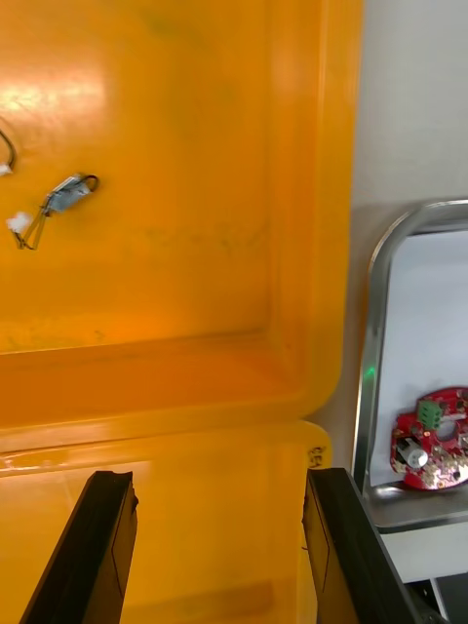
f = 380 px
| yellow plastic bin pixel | (175, 147) |
